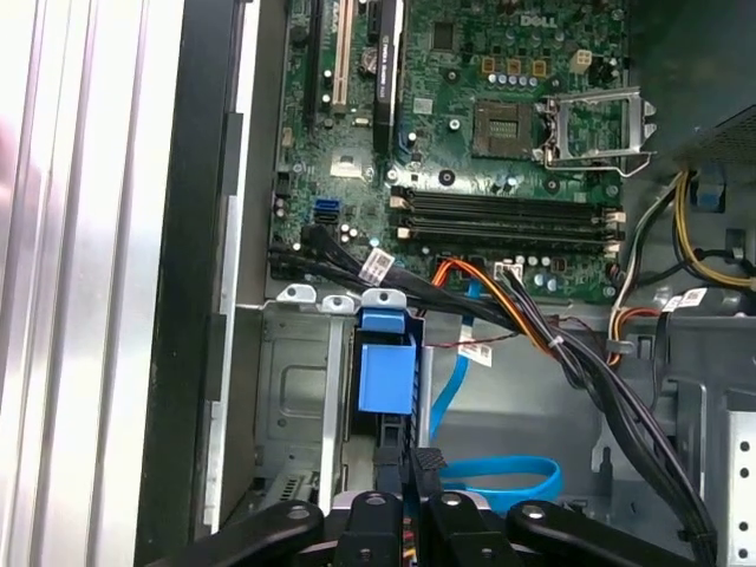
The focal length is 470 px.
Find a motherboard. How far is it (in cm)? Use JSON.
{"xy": [418, 126], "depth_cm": 33.3}
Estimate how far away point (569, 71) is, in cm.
33.5
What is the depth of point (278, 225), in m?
0.33
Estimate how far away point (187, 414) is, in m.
0.16
